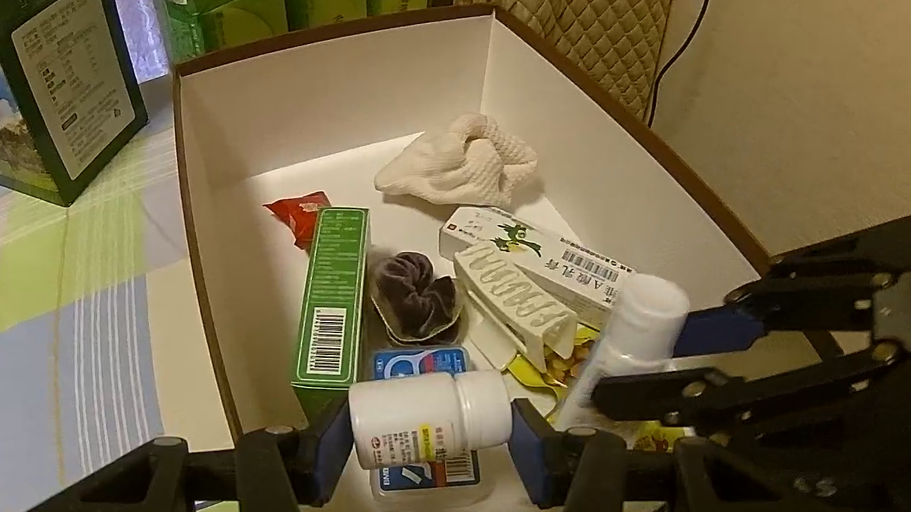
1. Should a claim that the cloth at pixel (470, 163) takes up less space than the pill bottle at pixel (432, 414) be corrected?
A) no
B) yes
B
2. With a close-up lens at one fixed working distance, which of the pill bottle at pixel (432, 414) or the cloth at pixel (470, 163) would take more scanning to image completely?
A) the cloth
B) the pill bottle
A
